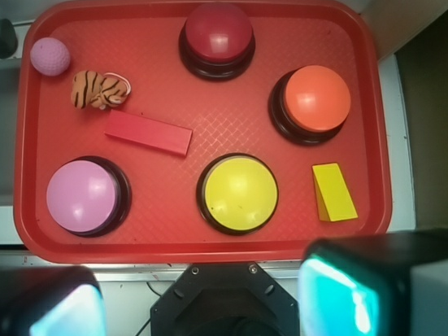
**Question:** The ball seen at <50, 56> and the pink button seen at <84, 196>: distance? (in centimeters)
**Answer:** around 15.0cm

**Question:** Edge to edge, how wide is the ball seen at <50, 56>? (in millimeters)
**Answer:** around 40mm

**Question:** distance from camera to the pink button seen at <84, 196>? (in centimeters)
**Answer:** around 25.7cm

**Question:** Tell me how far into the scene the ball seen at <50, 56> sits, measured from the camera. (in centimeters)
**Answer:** around 26.6cm

